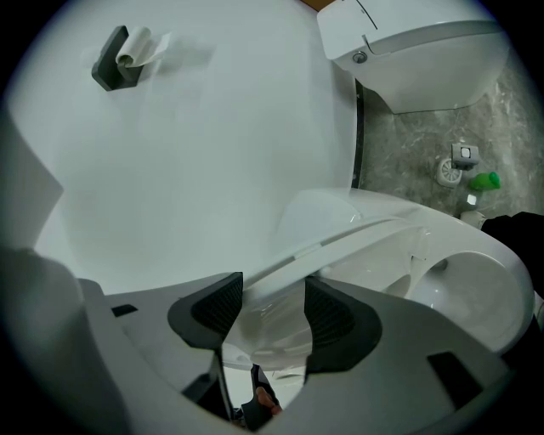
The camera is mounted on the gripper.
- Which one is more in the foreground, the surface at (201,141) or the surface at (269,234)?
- The surface at (201,141), it seems.
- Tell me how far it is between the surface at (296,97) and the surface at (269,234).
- approx 0.505 m
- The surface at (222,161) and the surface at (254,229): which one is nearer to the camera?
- I'd say the surface at (222,161).
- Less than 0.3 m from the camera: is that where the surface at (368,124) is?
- No.
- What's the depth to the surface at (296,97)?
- Approximately 0.360 m.
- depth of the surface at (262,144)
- The depth is 0.360 m.
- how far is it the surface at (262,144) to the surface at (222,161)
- About 0.130 m.
